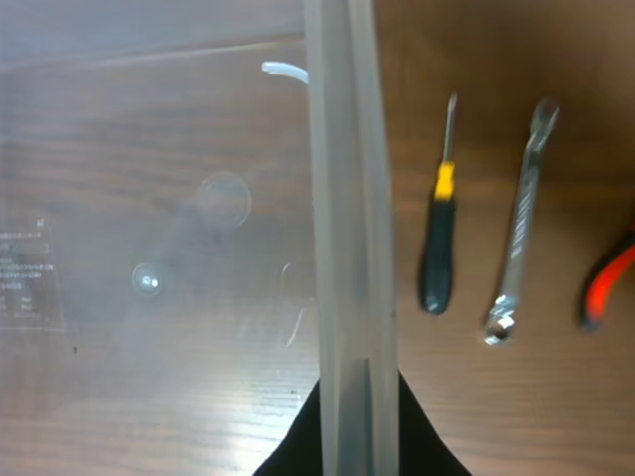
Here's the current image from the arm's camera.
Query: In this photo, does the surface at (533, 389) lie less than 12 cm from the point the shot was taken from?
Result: No.
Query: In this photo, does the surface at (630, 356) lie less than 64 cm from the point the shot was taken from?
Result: Yes.
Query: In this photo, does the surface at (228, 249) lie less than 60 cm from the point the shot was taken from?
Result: Yes.
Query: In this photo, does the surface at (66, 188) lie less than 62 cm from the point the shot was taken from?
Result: Yes.
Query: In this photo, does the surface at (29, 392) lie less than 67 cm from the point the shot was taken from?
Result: Yes.
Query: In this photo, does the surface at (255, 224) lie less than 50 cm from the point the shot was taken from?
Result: Yes.
